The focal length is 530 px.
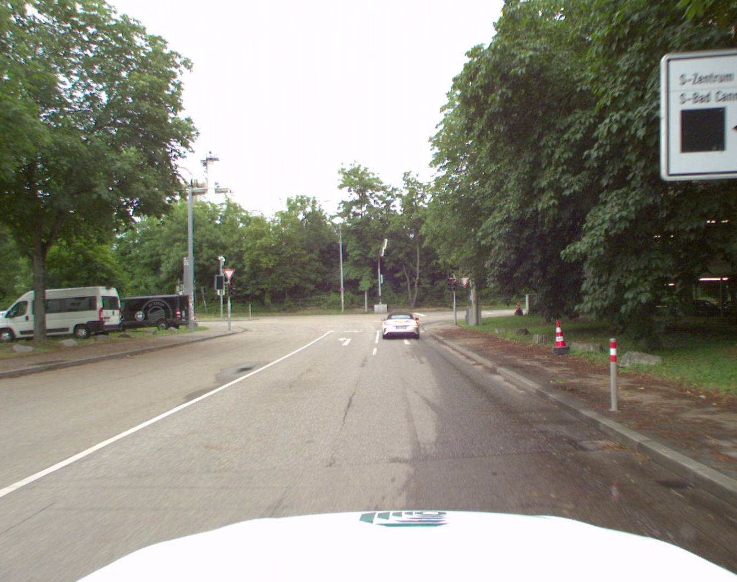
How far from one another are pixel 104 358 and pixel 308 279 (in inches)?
1789

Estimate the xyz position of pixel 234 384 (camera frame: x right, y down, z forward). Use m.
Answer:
(-2.81, 1.96, 11.40)

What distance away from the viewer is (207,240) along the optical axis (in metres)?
61.1

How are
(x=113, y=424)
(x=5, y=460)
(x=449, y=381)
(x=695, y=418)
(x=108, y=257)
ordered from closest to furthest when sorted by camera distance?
(x=5, y=460) < (x=695, y=418) < (x=113, y=424) < (x=449, y=381) < (x=108, y=257)

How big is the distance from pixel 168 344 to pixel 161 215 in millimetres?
5725

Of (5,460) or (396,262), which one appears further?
(396,262)

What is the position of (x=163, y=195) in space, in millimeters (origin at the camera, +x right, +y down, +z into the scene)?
(-7401, -3408, 19960)

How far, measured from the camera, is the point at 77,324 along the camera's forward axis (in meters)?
25.5

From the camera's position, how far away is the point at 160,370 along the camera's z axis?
1465 cm

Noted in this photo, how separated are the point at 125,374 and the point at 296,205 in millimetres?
49081

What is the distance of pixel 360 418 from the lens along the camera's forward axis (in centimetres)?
746

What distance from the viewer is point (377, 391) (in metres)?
10.1

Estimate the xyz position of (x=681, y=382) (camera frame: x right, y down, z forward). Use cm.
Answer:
(527, 152, 866)

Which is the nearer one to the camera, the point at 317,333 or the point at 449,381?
the point at 449,381

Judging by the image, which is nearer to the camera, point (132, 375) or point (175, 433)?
point (175, 433)

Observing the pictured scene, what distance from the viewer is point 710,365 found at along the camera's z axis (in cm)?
969

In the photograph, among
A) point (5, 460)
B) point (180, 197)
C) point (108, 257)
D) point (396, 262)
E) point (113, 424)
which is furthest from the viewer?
point (396, 262)

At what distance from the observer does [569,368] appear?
1163 cm

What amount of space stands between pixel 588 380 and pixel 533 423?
331 cm

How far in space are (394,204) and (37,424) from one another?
5381 cm

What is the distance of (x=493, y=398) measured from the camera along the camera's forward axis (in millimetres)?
8855

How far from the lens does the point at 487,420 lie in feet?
23.7

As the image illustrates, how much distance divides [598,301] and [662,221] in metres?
2.26
